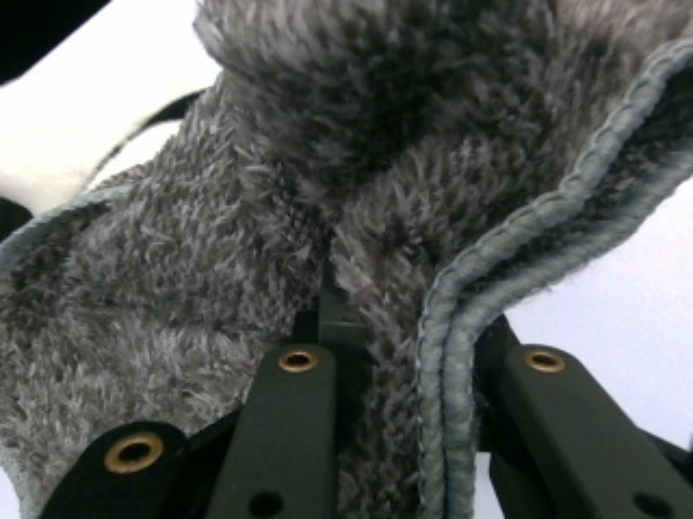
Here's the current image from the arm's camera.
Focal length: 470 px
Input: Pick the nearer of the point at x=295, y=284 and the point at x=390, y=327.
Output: the point at x=390, y=327
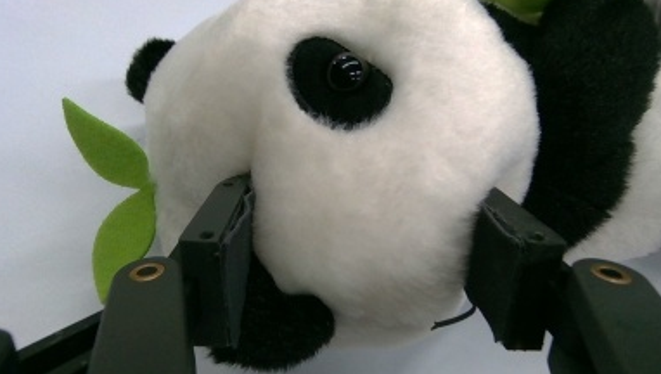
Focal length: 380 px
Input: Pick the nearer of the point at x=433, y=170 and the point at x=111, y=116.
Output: the point at x=433, y=170
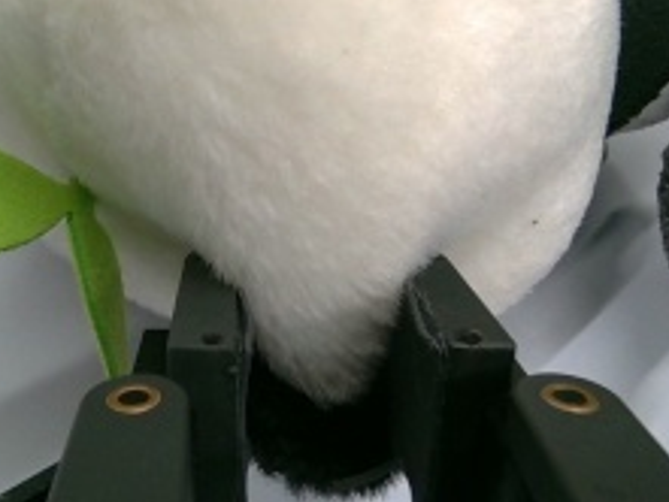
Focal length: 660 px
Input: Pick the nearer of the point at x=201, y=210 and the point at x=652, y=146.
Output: the point at x=201, y=210
